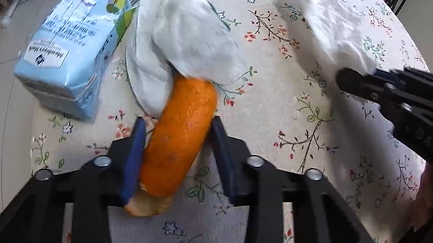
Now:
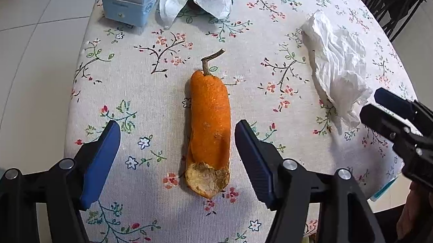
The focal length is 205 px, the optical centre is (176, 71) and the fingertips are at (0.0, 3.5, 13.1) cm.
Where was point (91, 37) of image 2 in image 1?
[36, 132]
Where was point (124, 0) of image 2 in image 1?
[49, 93]
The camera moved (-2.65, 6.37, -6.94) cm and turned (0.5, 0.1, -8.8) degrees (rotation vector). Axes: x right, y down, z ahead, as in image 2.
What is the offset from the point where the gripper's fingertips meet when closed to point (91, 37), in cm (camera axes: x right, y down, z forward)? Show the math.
In image 1: (36, 132)
Lens distortion: too large to triangulate
Depth by eye ≈ 19.3 cm
Right of the camera ≈ -8.6 cm
Down from the camera ≈ -3.5 cm
Offset = (right, down, depth) - fingertips = (-8.6, -3.5, 19.3) - (0.0, 3.5, 13.1) = (-8.6, -7.0, 6.2) cm
If I closed now, would that point be between the fingertips? no
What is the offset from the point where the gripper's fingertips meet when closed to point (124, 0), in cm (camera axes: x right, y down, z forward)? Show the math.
In image 1: (49, 93)
Lens distortion: too large to triangulate
Depth by eye ≈ 16.7 cm
Right of the camera ≈ -4.5 cm
Down from the camera ≈ -6.2 cm
Offset = (right, down, depth) - fingertips = (-4.5, -6.2, 16.7) - (0.0, 3.5, 13.1) = (-4.5, -9.7, 3.6) cm
If I closed now, would that point be between the fingertips? no
